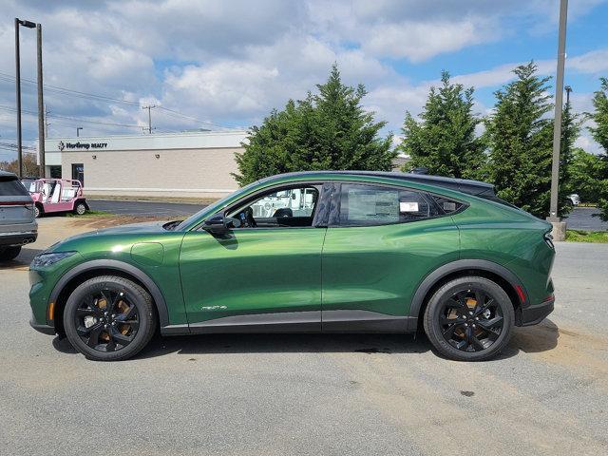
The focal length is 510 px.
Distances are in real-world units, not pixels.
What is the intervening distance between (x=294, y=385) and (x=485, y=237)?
6.51ft

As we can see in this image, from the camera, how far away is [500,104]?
14828 millimetres

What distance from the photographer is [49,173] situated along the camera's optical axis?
2384 inches

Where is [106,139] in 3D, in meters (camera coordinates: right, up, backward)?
(-19.35, 8.72, -49.88)

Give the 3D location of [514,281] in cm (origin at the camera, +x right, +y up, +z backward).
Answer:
(176, -45, -424)

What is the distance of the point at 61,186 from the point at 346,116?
1347 centimetres

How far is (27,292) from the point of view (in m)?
7.20

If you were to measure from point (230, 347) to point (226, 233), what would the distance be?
3.88 ft

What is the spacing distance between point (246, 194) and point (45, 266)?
1.80 meters

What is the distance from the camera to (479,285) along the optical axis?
4238 millimetres

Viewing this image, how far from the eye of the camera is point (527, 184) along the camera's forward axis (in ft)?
47.2

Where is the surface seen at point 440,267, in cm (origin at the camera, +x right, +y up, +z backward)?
(113, -33, -421)

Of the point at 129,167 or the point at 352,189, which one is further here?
the point at 129,167

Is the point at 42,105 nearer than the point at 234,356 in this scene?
No

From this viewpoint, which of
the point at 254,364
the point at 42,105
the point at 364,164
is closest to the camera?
the point at 254,364

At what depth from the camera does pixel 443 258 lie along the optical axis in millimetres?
4207

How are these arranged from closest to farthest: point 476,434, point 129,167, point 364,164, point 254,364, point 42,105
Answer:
point 476,434 → point 254,364 → point 364,164 → point 42,105 → point 129,167

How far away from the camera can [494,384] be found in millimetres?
3869

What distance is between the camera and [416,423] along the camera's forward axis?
128 inches

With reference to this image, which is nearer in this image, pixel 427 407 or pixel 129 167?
pixel 427 407

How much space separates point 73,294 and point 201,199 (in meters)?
37.9

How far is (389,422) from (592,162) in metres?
12.9

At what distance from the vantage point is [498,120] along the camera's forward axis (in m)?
14.7
